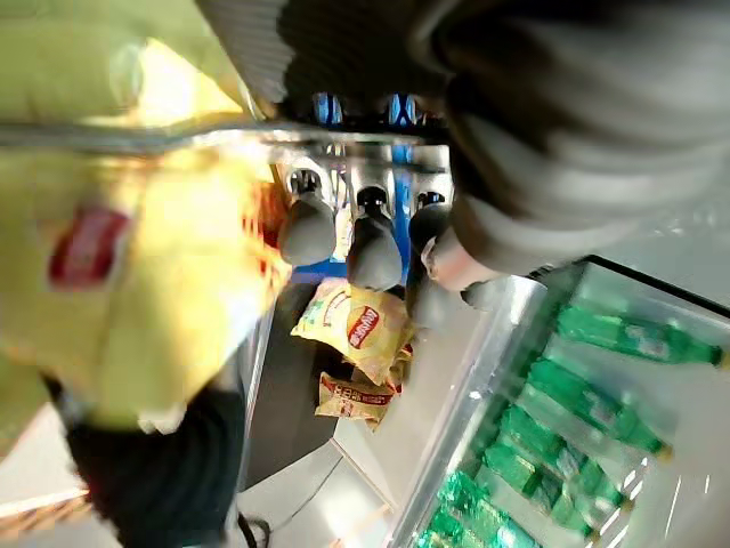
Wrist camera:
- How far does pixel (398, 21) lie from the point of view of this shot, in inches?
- Roughly 2.5 inches.
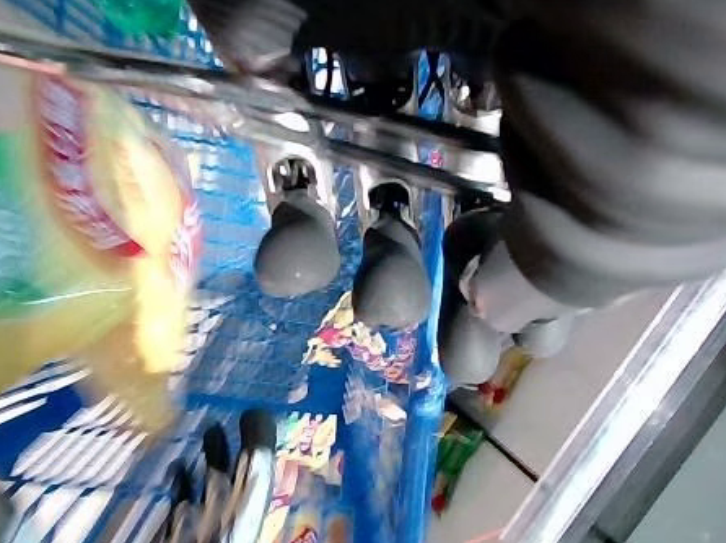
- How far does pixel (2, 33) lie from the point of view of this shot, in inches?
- Roughly 5.4 inches.
